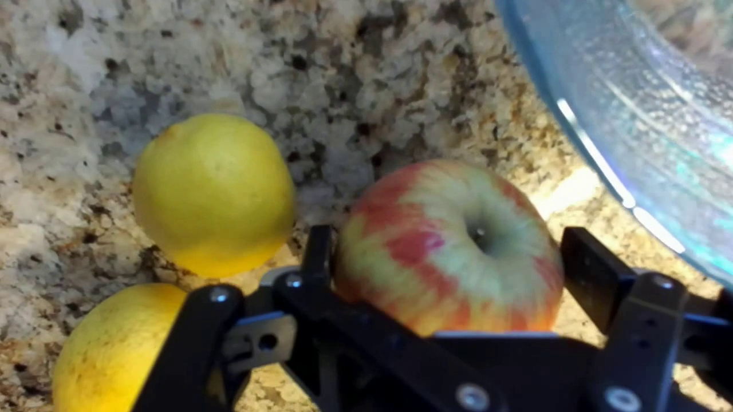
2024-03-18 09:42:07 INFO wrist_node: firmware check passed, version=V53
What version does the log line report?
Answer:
The log line reports version V53.
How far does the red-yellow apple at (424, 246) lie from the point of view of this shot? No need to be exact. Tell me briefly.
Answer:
123 mm from the camera.
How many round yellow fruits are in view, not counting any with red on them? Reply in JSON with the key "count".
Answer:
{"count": 2}
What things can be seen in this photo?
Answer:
A red and yellow apple, two round yellow fruits, part of a clear glass dish and a black gripper are seen on a speckled stone surface.
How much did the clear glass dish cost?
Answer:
I can't tell what the dish cost from a photo.
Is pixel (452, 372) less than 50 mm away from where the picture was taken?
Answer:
no
